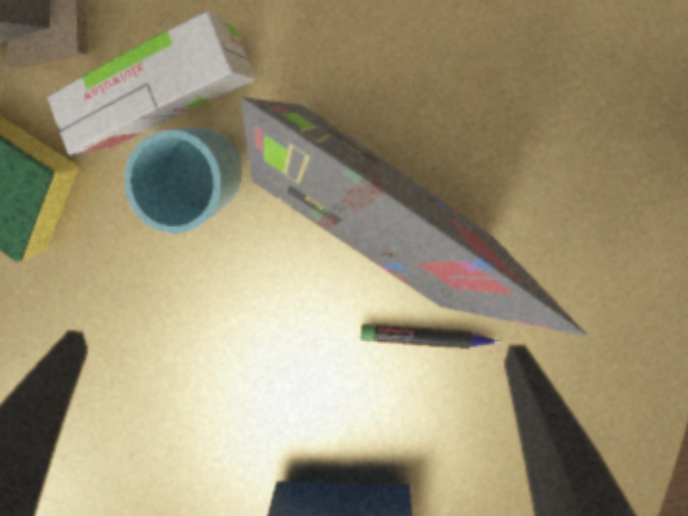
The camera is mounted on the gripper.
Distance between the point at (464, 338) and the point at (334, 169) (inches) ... 7.1 inches
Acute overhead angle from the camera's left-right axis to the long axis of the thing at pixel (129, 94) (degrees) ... 22°
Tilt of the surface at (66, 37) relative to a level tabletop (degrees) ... 1°
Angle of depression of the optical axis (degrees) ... 75°
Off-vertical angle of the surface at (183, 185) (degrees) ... 89°
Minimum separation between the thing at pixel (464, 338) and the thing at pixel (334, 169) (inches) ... 0.5 inches
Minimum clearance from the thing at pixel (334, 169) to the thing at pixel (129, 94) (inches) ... 1.2 inches
